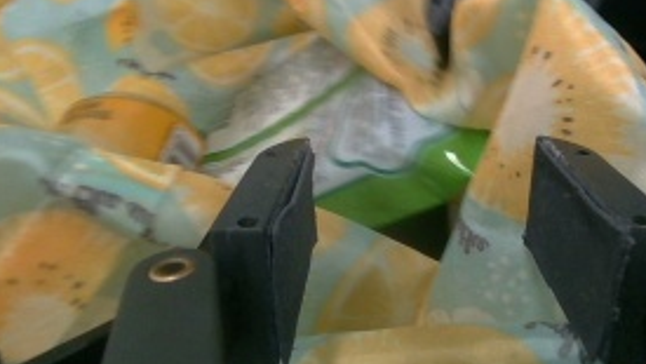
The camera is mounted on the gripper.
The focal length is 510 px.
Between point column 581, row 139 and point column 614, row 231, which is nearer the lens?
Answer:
point column 614, row 231
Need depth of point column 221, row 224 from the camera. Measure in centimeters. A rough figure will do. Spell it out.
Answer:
eight centimetres
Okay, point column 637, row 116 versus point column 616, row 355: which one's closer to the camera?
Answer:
point column 616, row 355
